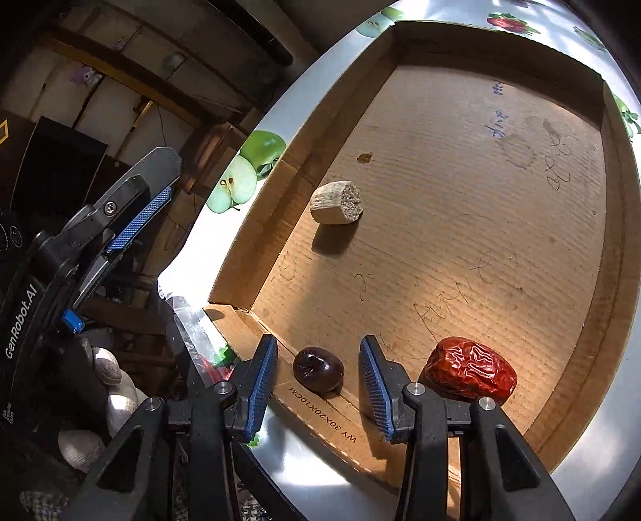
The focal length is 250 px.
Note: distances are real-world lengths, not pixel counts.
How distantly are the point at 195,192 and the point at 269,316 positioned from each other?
1.03 m

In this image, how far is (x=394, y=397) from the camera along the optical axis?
0.07 meters

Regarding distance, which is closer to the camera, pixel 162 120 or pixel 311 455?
pixel 311 455

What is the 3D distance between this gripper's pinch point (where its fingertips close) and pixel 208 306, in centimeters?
7.5

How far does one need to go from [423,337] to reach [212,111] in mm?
1963

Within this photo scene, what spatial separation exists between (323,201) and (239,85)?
6.255ft

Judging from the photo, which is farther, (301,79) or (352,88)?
(301,79)

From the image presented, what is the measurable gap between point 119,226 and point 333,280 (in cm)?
11.6

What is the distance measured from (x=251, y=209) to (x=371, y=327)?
0.328 ft

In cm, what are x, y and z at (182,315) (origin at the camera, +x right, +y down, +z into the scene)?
(-11.0, 3.1, 17.9)

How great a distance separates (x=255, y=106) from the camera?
154.9 cm

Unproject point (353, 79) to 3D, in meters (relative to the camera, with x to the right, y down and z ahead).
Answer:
(0.029, -0.153, 0.144)

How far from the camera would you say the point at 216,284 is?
0.490 ft

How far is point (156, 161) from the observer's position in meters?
0.08

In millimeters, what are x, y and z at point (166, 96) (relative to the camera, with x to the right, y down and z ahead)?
(-1024, -1231, 1104)

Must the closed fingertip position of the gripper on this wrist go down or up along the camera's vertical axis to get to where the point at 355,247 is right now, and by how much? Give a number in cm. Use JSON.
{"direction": "up", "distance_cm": 5.4}

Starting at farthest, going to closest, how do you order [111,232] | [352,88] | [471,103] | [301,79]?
[301,79], [352,88], [471,103], [111,232]

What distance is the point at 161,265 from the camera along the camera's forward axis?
1492 mm

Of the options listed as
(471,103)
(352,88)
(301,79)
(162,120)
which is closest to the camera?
(471,103)

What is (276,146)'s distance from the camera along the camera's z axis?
0.633ft

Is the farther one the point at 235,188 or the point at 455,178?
the point at 235,188

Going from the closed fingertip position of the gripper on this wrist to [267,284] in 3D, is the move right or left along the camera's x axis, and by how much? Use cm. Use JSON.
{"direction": "left", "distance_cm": 3.6}

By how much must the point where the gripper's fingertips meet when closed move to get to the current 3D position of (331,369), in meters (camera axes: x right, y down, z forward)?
(0.006, 0.009, -0.014)

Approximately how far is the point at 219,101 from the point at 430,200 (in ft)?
6.27

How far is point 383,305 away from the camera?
12.6 centimetres

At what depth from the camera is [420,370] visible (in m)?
0.11

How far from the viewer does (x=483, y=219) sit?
0.343 ft
